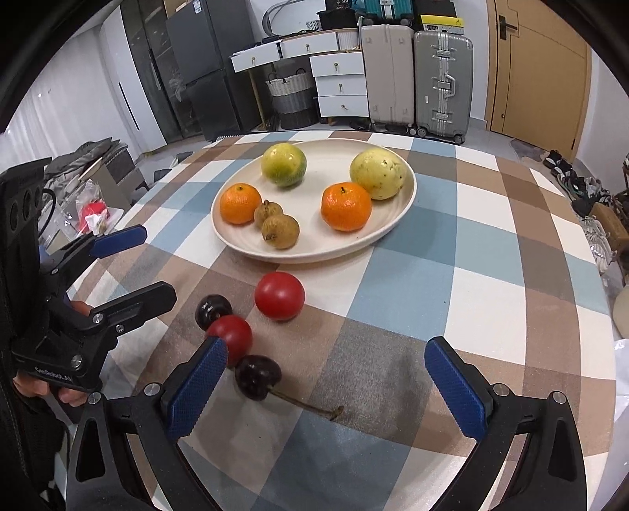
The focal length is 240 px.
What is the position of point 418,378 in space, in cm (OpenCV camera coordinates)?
(5.3, 6.1, 12.3)

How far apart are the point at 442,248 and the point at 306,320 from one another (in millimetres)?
120

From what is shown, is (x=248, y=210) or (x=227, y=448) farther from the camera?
(x=248, y=210)

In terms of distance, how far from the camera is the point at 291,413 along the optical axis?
0.121 metres

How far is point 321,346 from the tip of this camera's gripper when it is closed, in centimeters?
1.9

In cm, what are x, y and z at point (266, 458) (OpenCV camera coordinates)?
(-3.4, 10.6, 10.4)

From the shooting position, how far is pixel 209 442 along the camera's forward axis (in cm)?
11.0

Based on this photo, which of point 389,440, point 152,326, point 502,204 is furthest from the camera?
point 502,204

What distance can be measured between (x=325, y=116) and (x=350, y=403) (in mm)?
1737

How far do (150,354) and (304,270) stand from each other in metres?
0.150

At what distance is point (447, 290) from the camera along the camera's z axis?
155 mm

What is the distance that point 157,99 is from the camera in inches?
62.87

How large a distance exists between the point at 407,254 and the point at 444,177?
0.444ft

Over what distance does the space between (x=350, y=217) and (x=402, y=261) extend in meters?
0.051

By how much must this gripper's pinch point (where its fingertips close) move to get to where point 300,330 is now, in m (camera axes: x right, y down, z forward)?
(-0.018, 0.001, 0.024)

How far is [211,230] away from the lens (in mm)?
235

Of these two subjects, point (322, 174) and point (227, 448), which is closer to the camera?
point (227, 448)

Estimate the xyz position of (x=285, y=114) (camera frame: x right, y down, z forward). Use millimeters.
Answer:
(-303, -1164, 1492)

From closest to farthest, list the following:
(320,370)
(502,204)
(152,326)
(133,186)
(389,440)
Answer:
(389,440)
(320,370)
(152,326)
(502,204)
(133,186)

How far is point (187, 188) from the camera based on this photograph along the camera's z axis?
12.46 inches

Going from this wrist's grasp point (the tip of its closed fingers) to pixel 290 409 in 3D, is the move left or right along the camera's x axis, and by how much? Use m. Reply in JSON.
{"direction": "left", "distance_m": 0.022}

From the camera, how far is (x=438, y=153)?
27.4 cm

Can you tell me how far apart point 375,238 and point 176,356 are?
0.172m

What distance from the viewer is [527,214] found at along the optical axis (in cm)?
18.9

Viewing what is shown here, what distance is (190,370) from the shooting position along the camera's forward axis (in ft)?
0.253

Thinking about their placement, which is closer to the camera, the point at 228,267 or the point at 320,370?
the point at 320,370

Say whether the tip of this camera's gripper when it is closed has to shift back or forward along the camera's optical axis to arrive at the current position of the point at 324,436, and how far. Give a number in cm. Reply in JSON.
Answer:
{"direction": "back", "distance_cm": 1.9}
